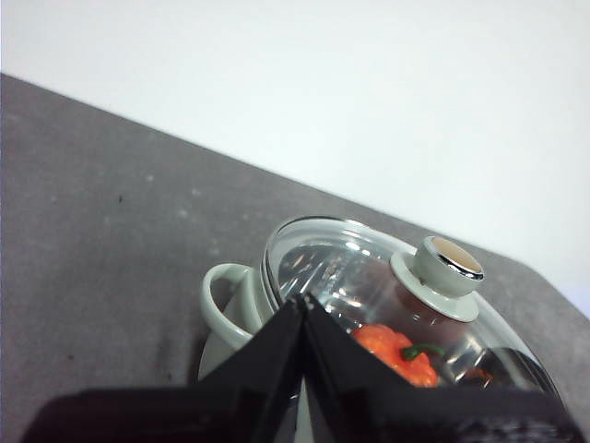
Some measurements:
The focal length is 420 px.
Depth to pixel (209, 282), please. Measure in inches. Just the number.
10.0
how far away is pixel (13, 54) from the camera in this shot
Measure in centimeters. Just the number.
65.0
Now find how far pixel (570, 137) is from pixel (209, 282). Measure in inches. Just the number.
38.9
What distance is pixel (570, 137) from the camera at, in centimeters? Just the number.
95.2
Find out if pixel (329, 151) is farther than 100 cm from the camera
no
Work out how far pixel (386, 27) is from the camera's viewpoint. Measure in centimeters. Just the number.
74.1
